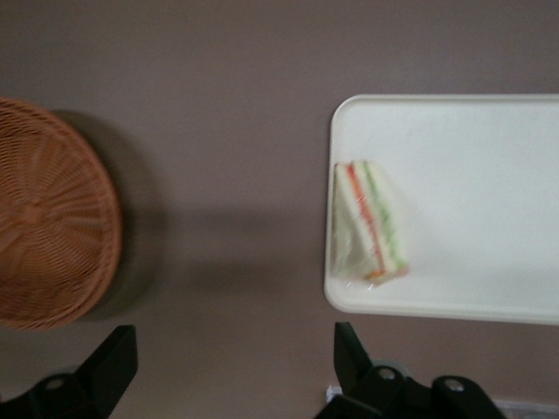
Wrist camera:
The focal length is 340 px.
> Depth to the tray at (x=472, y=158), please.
0.398 m
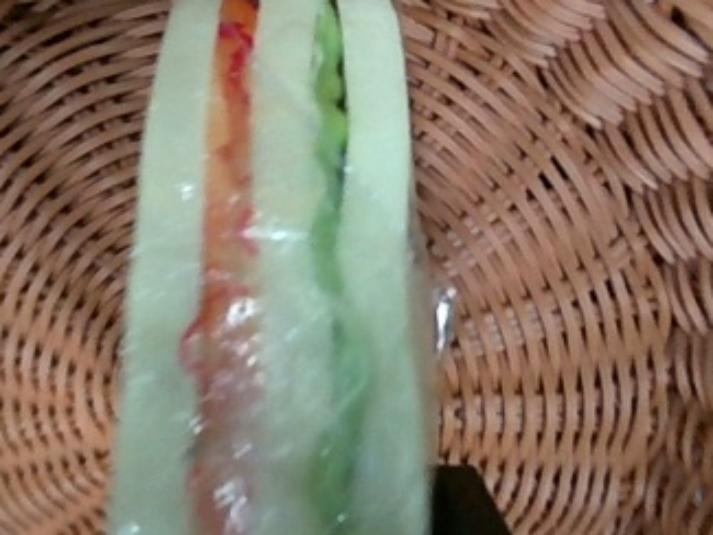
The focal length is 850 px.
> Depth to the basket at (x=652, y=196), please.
0.202 m
